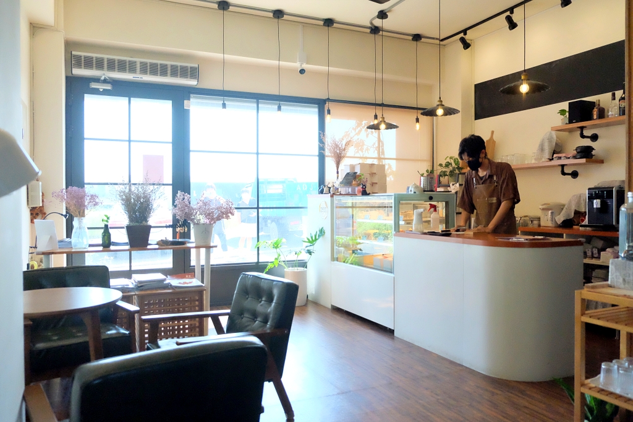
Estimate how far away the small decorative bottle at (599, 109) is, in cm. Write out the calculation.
Edge pixels: (598, 99), (598, 118)
True size ≈ 18.5 cm
Size in the image = 118 - 99 = 19 px
Focal length ≈ 470 px
Depth = focal length * true size / size in the image = 470 * 18.5 / 19 = 457.6 cm
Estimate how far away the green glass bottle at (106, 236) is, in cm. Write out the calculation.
Edge pixels: (106, 224), (106, 247)
True size ≈ 18.7 cm
Size in the image = 247 - 224 = 23 px
Depth = focal length * true size / size in the image = 470 * 18.7 / 23 = 382.1 cm
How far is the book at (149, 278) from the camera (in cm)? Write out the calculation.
Edge pixels: (131, 279), (166, 277)
True size ≈ 28.1 cm
Size in the image = sqrt((166 - 131)^2 + (279 - 277)^2) = 35 px
Depth = focal length * true size / size in the image = 470 * 28.1 / 35 = 377.3 cm
